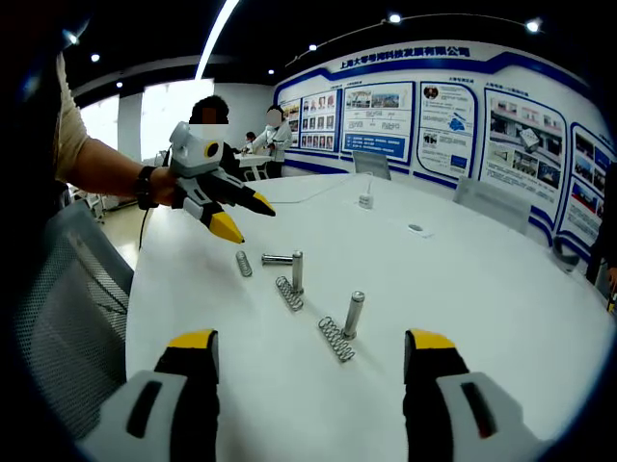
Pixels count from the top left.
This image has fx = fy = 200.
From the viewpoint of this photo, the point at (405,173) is 84 in away.
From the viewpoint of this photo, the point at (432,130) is 65 in away.
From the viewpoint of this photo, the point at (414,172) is 80 in away.
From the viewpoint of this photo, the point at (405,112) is 72 in away.
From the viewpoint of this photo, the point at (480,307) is 8 in away.
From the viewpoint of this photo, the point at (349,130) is 102 in away.
